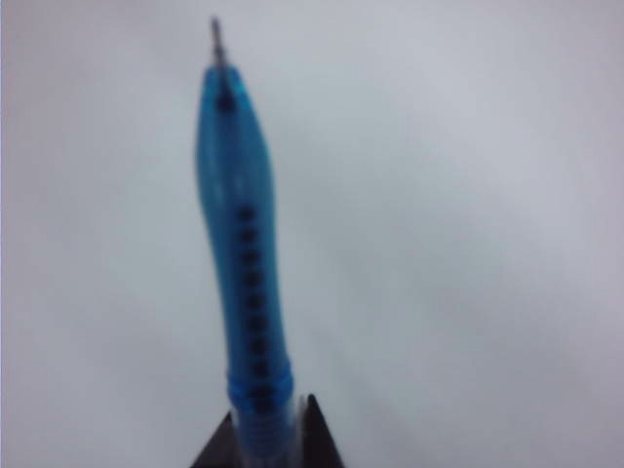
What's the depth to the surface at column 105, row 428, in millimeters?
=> roughly 189 millimeters
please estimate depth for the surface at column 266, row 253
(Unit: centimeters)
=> roughly 17.6 centimeters
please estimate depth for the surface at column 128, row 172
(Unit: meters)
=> roughly 0.177 meters
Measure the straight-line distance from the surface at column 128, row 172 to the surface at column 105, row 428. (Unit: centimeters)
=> roughly 10.9 centimeters
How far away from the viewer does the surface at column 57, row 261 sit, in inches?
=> roughly 7.2 inches
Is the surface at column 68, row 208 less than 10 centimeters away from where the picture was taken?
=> no
